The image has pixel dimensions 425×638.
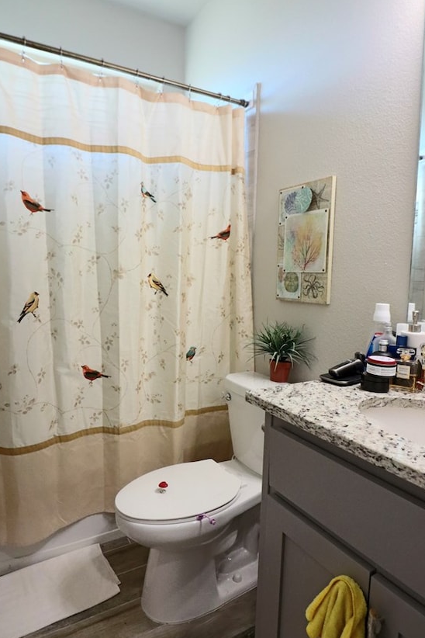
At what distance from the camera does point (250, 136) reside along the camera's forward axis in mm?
1799

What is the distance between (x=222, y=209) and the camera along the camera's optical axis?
70.2 inches

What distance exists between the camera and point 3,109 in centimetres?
137

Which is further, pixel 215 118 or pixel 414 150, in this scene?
pixel 215 118

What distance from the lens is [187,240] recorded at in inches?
67.0

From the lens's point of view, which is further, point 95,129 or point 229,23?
point 229,23

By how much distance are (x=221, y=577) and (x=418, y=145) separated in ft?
5.62

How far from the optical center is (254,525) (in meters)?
1.65

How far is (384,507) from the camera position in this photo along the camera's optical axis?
681 mm

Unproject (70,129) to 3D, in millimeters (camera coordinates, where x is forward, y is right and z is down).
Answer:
(1482, -554, -743)

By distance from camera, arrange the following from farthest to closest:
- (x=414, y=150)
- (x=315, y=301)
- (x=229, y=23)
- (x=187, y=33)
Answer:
(x=187, y=33) > (x=229, y=23) > (x=315, y=301) > (x=414, y=150)

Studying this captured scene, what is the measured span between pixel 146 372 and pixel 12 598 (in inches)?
39.0

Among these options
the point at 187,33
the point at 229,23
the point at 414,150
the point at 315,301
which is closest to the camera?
the point at 414,150

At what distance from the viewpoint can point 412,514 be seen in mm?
636

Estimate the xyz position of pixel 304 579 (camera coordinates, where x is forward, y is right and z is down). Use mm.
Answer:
(860, 206, 582)

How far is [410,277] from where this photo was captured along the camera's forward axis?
1.15 m

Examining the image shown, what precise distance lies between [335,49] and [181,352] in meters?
1.32

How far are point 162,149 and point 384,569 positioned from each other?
1.62 metres

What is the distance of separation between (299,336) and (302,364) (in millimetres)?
117

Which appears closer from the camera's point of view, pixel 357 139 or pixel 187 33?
pixel 357 139

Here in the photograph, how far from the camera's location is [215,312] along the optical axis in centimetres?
183

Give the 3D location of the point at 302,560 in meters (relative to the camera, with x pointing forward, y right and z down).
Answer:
(0.87, 0.20, 0.54)

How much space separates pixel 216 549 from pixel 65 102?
5.96 feet
